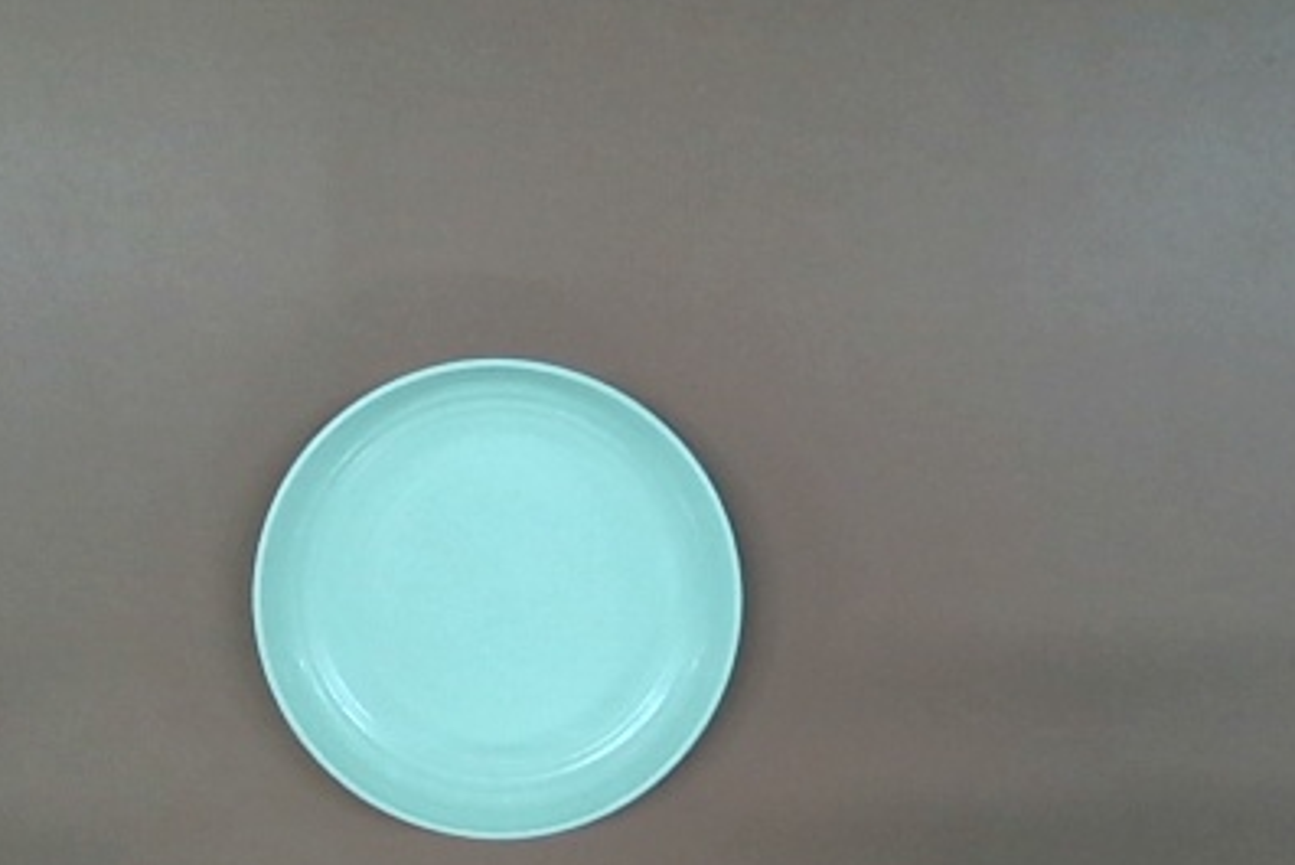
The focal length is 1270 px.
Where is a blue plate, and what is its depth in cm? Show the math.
Position in the image: (497, 563)
Endpoints: (256, 598), (742, 598)
Size in pixels = 742 - 256 = 486 px
True size ~ 19.7 cm
Depth = focal length * true size / size in pixels = 1270 * 19.7 / 486 = 51.5 cm
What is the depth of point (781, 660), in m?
0.540
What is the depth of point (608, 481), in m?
0.518
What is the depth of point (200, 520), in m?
0.530
